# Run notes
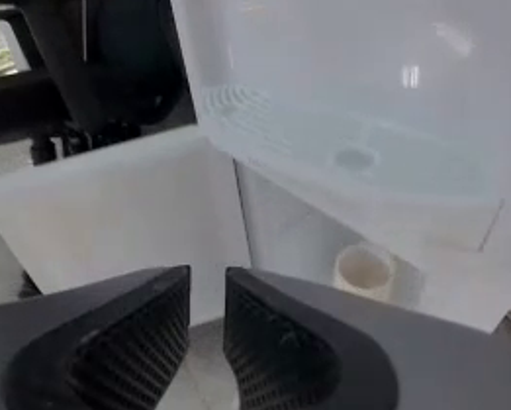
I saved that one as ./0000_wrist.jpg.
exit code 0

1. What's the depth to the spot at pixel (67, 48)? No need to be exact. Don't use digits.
three hundred sixty-nine millimetres
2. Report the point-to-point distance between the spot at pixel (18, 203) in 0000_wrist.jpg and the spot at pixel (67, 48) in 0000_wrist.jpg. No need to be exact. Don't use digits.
two hundred seventy millimetres
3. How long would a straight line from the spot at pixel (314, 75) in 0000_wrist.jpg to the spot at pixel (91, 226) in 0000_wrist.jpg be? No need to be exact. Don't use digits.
two hundred ninety-five millimetres
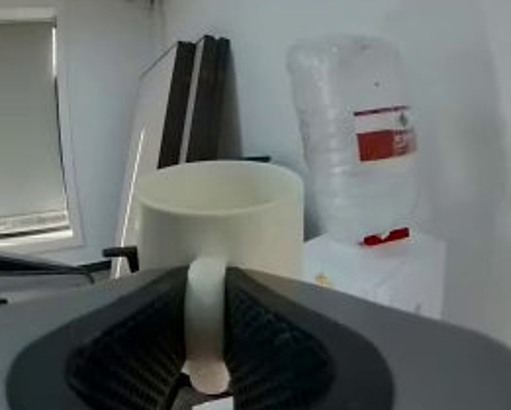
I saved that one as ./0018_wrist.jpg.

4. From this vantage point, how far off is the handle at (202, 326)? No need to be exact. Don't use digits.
one hundred six millimetres
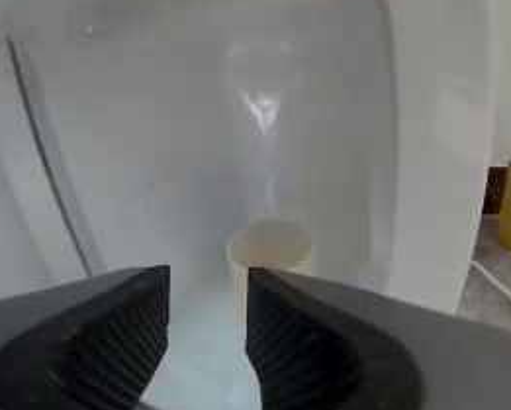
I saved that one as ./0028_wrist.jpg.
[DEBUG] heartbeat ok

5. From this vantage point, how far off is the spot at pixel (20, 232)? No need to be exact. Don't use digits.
two hundred four millimetres
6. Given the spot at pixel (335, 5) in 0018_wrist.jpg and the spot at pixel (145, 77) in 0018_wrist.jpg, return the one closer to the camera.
the spot at pixel (335, 5) in 0018_wrist.jpg
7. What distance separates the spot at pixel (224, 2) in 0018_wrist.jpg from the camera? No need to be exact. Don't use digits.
one thousand five hundred fourteen millimetres
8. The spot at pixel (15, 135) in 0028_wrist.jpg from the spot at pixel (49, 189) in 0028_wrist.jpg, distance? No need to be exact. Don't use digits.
fifty-three millimetres
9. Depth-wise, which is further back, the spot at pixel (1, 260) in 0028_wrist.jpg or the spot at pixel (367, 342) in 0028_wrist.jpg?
the spot at pixel (1, 260) in 0028_wrist.jpg
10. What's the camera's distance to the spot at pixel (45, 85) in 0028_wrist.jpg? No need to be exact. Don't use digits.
one hundred eighty millimetres
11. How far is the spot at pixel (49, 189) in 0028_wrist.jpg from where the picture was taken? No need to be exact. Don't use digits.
two hundred fourteen millimetres
